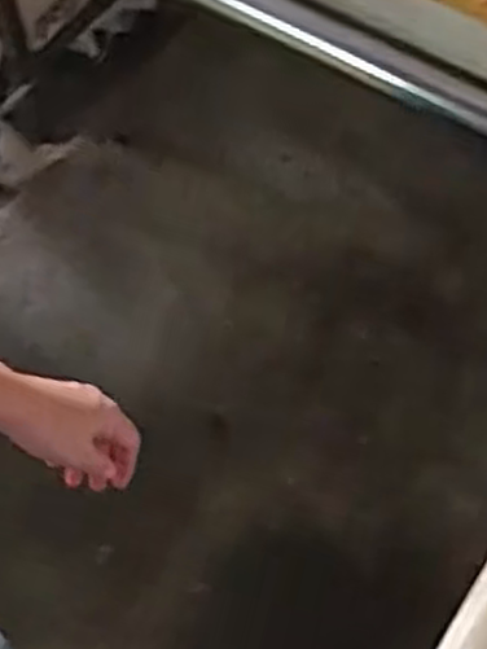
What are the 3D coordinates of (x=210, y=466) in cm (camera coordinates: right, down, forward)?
(-5.1, 21.9, 146.4)

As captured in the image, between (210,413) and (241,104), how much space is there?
2.169 ft

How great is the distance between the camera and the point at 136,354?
1.587 meters

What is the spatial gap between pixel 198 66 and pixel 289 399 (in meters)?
0.732

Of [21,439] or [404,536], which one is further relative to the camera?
[404,536]

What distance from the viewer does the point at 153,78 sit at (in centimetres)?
190.0

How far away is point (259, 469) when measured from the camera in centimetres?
146.0

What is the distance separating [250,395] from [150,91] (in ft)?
2.256

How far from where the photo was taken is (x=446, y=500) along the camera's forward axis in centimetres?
141.6

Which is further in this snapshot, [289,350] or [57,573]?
[289,350]

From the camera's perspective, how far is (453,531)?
1.382 meters

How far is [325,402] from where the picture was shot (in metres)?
1.521

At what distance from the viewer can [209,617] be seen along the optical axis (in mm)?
1336

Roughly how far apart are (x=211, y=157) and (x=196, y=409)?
54.0cm

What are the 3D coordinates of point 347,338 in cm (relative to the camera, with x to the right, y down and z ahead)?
(17.0, 2.5, 158.3)

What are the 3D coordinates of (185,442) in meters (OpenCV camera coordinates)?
(-0.089, 0.183, 1.482)

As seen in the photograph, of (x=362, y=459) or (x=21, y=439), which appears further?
(x=362, y=459)

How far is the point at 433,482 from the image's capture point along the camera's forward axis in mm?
1434

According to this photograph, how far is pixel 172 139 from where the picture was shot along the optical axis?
72.58 inches

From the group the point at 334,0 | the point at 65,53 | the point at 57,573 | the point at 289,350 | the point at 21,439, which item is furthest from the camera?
the point at 65,53

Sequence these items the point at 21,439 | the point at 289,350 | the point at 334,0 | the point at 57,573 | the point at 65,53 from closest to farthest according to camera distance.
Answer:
the point at 21,439 < the point at 334,0 < the point at 57,573 < the point at 289,350 < the point at 65,53

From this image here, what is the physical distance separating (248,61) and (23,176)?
47.8 cm

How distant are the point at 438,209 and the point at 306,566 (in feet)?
2.302
